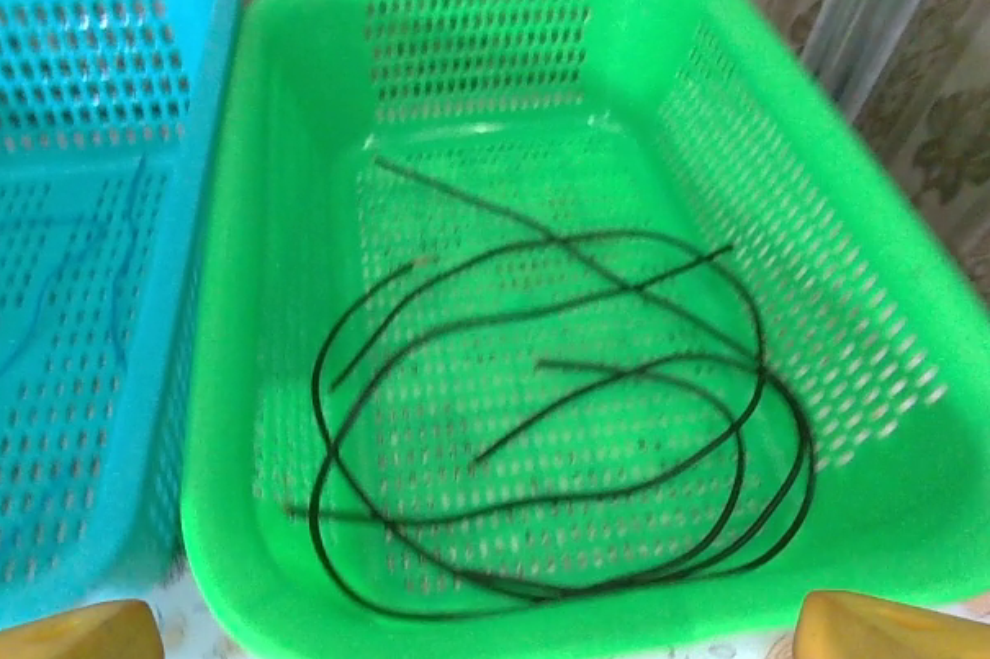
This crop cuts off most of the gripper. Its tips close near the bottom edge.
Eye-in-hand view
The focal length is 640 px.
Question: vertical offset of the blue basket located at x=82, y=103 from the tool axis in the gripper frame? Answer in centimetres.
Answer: You'd move 6 centimetres up.

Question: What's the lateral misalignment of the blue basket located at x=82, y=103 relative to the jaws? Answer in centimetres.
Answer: Looks like 23 centimetres left.

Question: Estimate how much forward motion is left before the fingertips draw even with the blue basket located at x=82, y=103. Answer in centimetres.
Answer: 35 centimetres.

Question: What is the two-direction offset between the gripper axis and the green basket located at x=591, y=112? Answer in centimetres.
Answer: Move 8 centimetres right and 6 centimetres up.

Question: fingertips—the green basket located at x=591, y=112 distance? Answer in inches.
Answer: Estimated at 16 inches.

